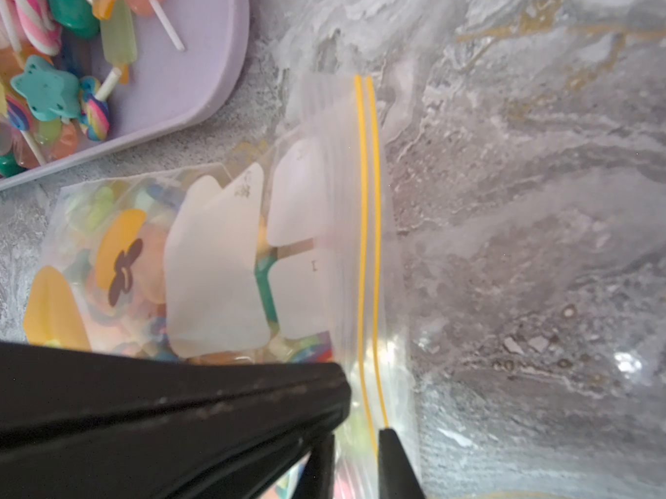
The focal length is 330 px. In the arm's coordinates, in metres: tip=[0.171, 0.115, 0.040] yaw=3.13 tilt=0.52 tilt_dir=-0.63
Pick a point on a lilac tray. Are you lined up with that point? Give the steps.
Lilac tray: at (180, 88)
Spot straight below the gripper: (370, 422)
Gap right in the picture: about -0.091 m
Gap up in the picture: about 0.109 m
Picture right, in the arm's axes = (cos(yaw), sin(yaw)) = (cos(3.13), sin(3.13)) = (-1.000, 0.012)
Picture up, in the arm's axes = (-sin(yaw), cos(yaw)) = (-0.012, -1.000)
Move = gap right * picture right + gap up * picture up = -0.091 * (-1.000, 0.012) + 0.109 * (-0.012, -1.000) = (0.090, -0.110) m
New position = tip + move = (0.171, 0.115) + (0.090, -0.110) = (0.261, 0.005) m
Distance to move = sqrt(0.090^2 + (-0.110)^2) = 0.142 m
Lined up (within 0.02 m)? 0.142 >= 0.02, so no
